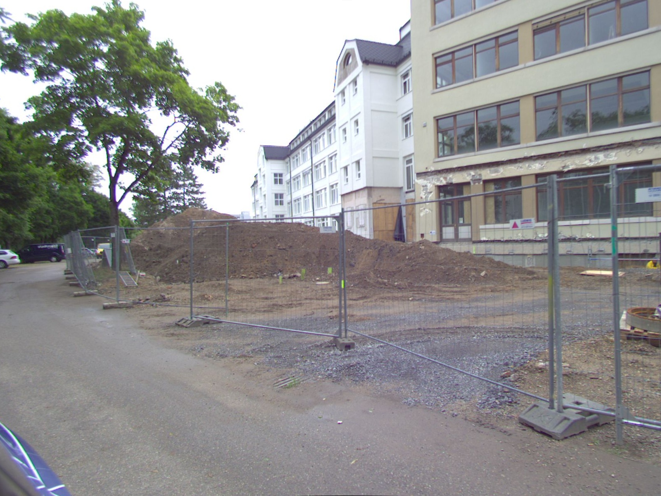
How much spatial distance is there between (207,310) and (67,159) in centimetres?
1098

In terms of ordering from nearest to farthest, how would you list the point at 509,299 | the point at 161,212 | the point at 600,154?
1. the point at 509,299
2. the point at 600,154
3. the point at 161,212

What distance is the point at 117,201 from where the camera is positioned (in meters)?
17.9

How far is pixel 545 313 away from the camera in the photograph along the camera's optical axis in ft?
26.6

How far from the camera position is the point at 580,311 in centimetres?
817

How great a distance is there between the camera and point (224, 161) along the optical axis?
1689 cm

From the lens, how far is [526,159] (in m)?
22.0

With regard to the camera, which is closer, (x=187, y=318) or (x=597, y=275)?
(x=187, y=318)

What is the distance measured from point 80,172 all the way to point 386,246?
1489cm

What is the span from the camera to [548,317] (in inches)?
304

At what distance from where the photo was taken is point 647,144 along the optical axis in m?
18.4

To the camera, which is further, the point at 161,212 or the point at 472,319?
the point at 161,212

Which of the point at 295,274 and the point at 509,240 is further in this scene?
the point at 509,240

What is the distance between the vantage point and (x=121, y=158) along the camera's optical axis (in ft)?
60.9

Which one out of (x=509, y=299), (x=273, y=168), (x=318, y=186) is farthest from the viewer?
(x=273, y=168)

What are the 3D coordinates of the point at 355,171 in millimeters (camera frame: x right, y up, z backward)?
(2448, 7236, -40129)

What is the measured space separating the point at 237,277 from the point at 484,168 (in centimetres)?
1565

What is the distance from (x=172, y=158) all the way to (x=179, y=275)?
4.72m

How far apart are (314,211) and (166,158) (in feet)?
146

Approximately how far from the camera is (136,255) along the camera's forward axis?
22.9m

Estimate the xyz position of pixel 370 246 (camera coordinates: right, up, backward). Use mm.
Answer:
(1722, 79, -17502)

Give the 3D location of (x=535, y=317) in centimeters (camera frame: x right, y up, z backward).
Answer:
(394, -130, -774)

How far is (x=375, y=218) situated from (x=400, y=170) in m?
5.02
